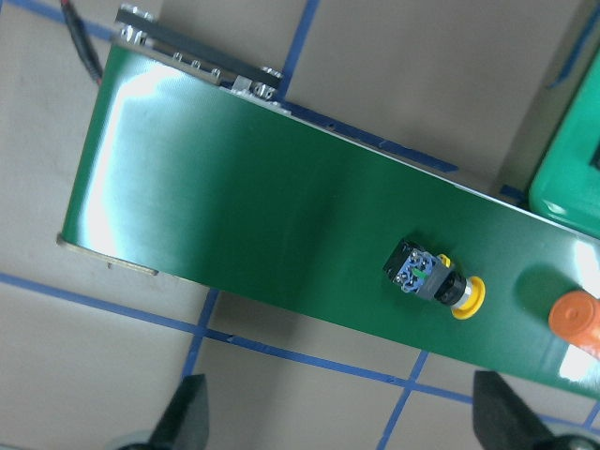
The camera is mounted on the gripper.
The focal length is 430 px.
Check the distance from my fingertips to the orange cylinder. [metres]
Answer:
0.336 meters.
